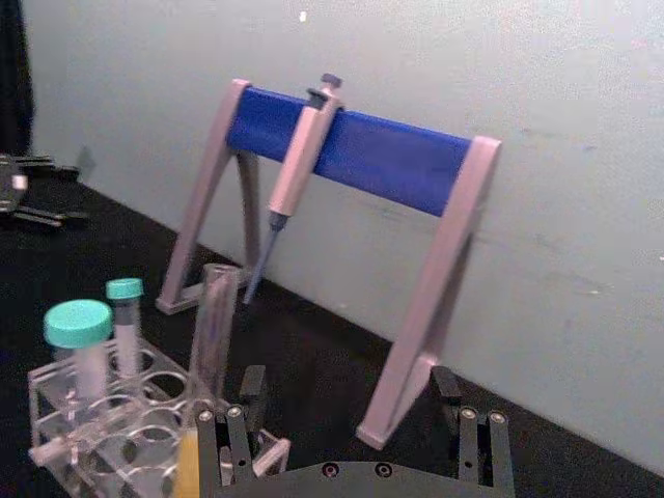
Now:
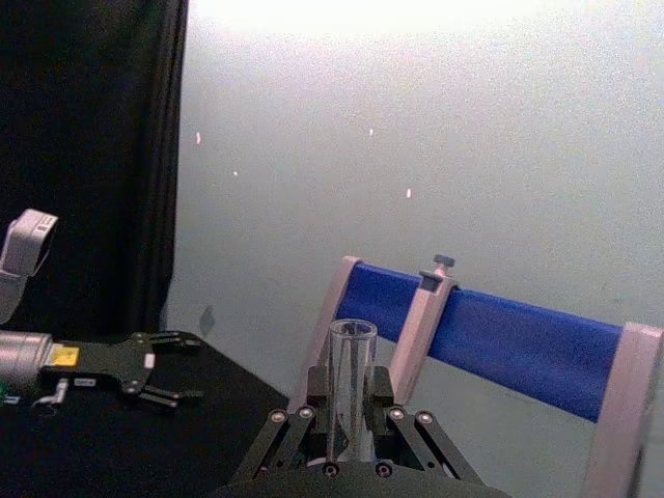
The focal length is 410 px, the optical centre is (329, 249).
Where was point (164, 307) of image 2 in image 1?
[30, 146]
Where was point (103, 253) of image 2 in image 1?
out of view
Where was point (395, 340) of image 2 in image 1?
[281, 160]
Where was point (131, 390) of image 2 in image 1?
[1, 209]
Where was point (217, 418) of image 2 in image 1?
[107, 252]
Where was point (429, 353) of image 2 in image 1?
[314, 170]
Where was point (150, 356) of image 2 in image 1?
[20, 178]
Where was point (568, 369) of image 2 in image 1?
[426, 178]
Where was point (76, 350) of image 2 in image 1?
out of view
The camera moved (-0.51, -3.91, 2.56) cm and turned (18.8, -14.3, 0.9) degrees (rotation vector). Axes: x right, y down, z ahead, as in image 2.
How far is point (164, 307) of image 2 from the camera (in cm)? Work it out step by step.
Same point in image 1: (30, 146)
Lens distortion: small
Without the rotation = (30, 146) rotated by (-18.8, 14.3, -0.9) degrees = (170, 291)
Disparity in y = 291 - 307 = -16 px
Pixels from centre = 291 - 249 = 42 px
Depth = (focal length * move down - pixels from centre * move ahead) / disparity = (410 * (-3.91) - 42 * 2.56) / (-16) = (-1603.1 - 107.52) / (-16) = -1710.62 / (-16) = 106.9 cm
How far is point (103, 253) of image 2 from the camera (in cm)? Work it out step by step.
Same point in image 1: out of view, so can't triangulate
Depth by eye ≈ 99.4 cm
